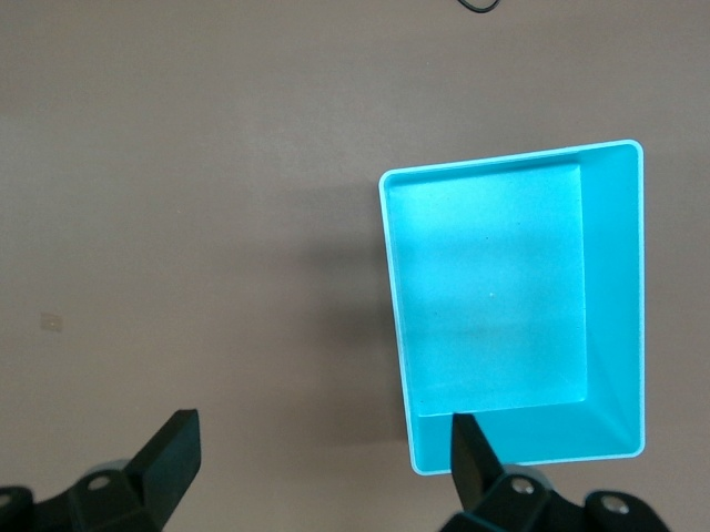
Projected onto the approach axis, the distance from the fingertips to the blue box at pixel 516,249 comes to 34.3 cm.
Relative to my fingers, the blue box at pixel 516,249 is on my right.
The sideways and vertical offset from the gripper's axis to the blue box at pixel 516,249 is 20.0 cm right and 4.1 cm up.
